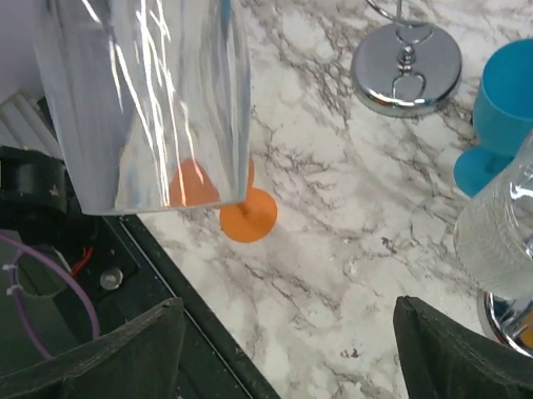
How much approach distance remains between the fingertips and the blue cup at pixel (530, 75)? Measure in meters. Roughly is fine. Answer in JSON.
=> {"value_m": 0.29}
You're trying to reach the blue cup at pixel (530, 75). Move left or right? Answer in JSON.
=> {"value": "right"}
